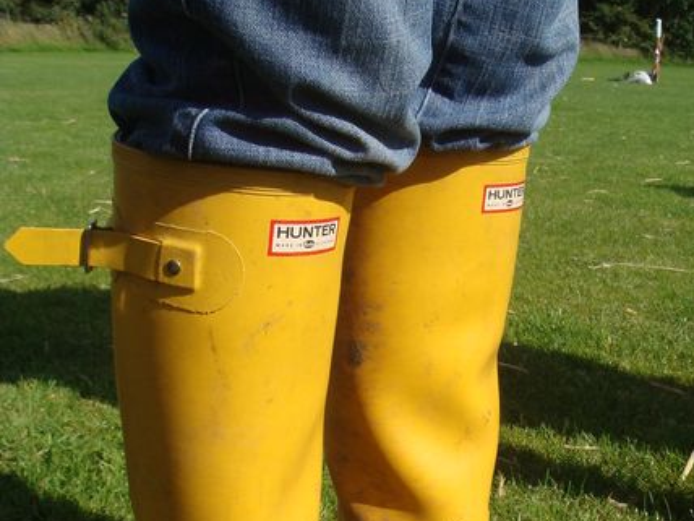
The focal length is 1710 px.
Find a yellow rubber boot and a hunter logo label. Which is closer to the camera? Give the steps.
Yellow rubber boot: pixel (443, 479), depth: about 114.8 cm
Hunter logo label: pixel (302, 237), depth: about 98.4 cm
Depths: 98.4 < 114.8
Closer to the camera: hunter logo label
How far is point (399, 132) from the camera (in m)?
0.975
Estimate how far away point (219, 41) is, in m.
0.919
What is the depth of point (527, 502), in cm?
168.6
